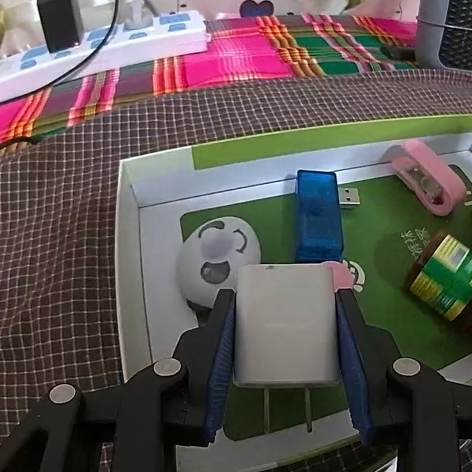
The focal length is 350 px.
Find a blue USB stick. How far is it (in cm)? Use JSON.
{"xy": [316, 213], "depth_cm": 16.8}
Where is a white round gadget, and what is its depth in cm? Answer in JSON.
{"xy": [209, 255], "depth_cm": 14.2}
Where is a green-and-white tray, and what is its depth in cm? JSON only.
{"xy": [156, 175], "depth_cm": 17.3}
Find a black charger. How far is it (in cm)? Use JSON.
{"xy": [61, 18], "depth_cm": 26.3}
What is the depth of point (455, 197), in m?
0.179
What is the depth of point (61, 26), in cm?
27.0
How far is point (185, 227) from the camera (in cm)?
17.7
